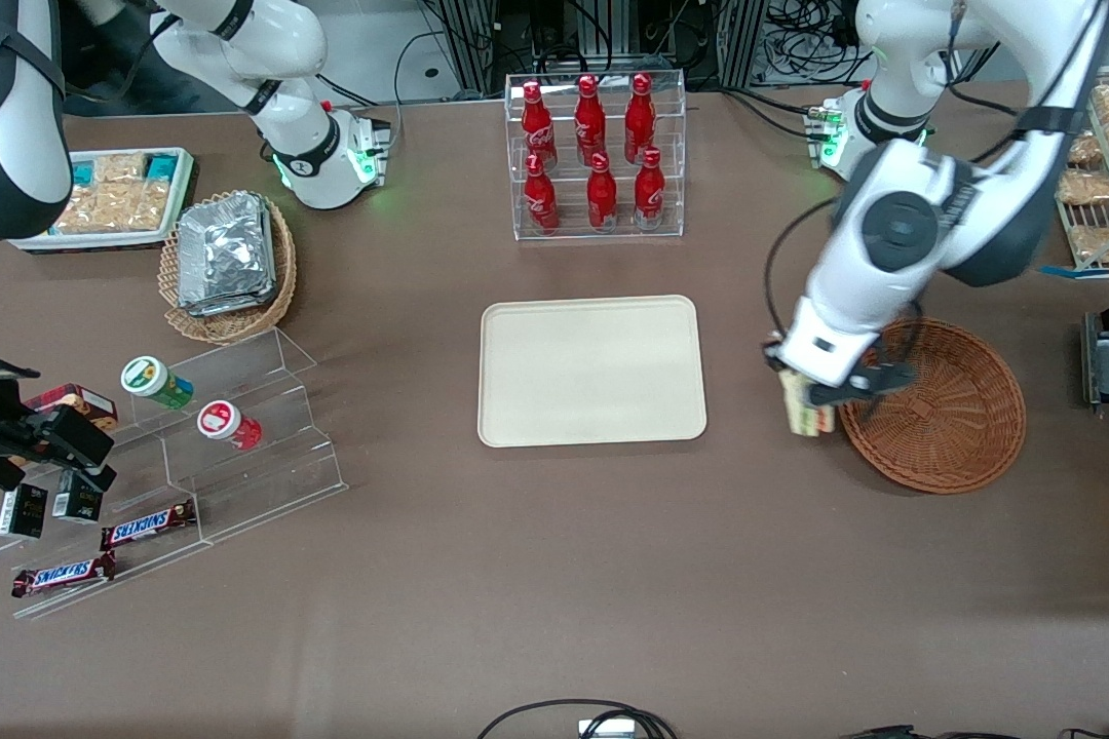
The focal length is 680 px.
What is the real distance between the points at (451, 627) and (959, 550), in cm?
76.7
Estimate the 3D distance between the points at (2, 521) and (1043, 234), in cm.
130.4
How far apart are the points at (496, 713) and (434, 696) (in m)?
0.09
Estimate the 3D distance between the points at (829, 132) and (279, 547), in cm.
119.5
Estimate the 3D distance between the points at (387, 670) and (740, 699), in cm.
50.8
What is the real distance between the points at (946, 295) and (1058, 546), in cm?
43.3
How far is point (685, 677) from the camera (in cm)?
95.9
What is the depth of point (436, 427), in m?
1.13
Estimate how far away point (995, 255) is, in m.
0.59
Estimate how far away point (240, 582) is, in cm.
103.6
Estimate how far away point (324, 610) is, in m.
1.02
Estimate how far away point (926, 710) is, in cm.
93.2
